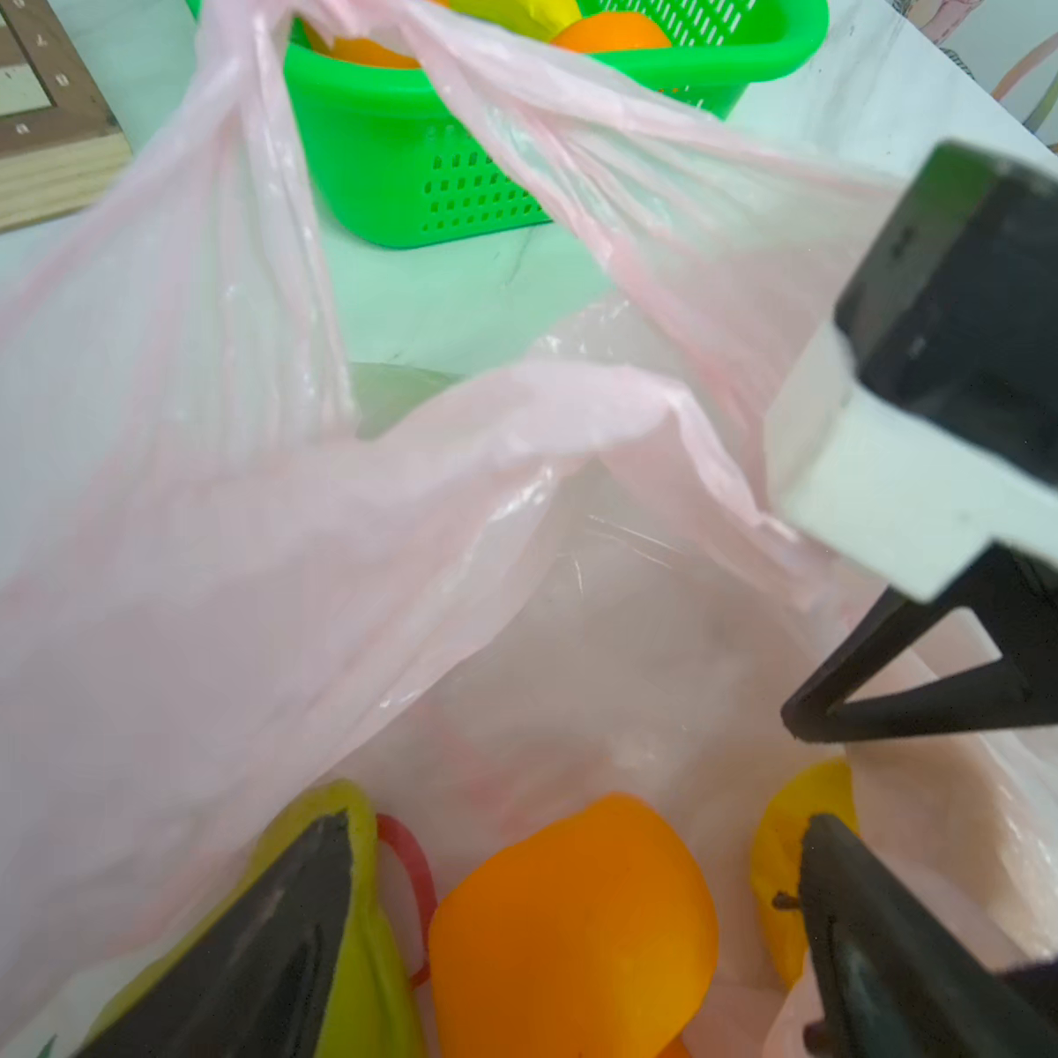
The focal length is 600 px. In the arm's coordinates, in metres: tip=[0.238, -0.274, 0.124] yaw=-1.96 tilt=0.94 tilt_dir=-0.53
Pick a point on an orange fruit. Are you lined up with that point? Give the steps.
Orange fruit: pixel (570, 927)
Spot straight below the gripper: (524, 850)
Gap right in the picture: about 0.011 m
Gap up in the picture: about -0.015 m
Picture right, in the arm's axes = (cos(yaw), sin(yaw)) = (cos(-1.96), sin(-1.96)) = (-0.379, -0.925)
Picture up, in the arm's axes = (-sin(yaw), cos(yaw)) = (0.925, -0.379)
Move = gap right * picture right + gap up * picture up = 0.011 * (-0.379, -0.925) + (-0.015) * (0.925, -0.379) = (-0.018, -0.004) m
Target = tip + move = (0.238, -0.274) + (-0.018, -0.004) = (0.220, -0.278) m
Distance to move = sqrt((-0.018)^2 + (-0.004)^2) = 0.018 m
Lined up (within 0.02 m)? 0.018 < 0.02, so yes
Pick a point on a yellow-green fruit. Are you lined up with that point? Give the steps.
Yellow-green fruit: pixel (370, 914)
Spot straight below the gripper: (524, 850)
Gap right in the picture: about -0.036 m
Gap up in the picture: about -0.014 m
Picture right, in the arm's axes = (cos(yaw), sin(yaw)) = (cos(-1.96), sin(-1.96)) = (-0.379, -0.925)
Picture up, in the arm's axes = (-sin(yaw), cos(yaw)) = (0.925, -0.379)
Move = gap right * picture right + gap up * picture up = -0.036 * (-0.379, -0.925) + (-0.014) * (0.925, -0.379) = (0.001, 0.039) m
Target = tip + move = (0.238, -0.274) + (0.001, 0.039) = (0.239, -0.235) m
Distance to move = sqrt(0.001^2 + 0.039^2) = 0.039 m
Lined up (within 0.02 m)? 0.039 >= 0.02, so no
